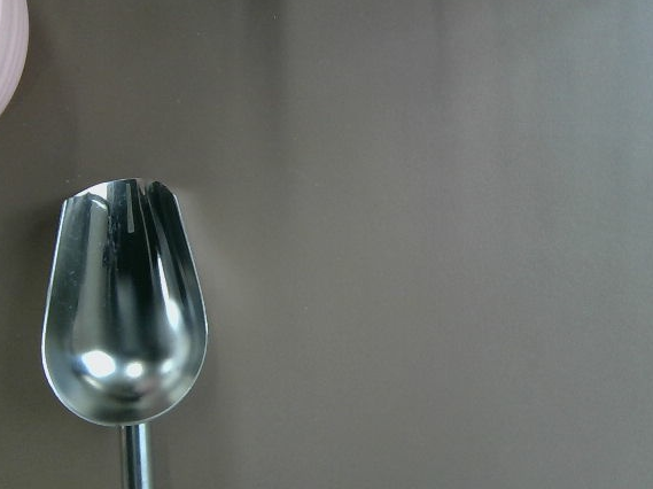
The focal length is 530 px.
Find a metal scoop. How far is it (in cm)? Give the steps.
Location: (124, 342)
Endpoints: (113, 425), (144, 181)
Apparent size = sqrt((144 - 113)**2 + (425 - 181)**2) = 246 px
Real size ~ 15.2 cm
Depth = focal length * real size / apparent size = 530 * 15.2 / 246 = 32.7 cm
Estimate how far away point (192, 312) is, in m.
0.337
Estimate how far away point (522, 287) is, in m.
0.377
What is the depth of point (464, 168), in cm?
37.1
